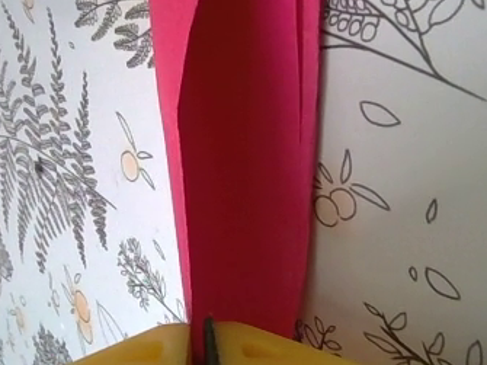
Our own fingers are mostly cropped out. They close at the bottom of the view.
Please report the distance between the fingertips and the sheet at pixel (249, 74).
4.5 cm
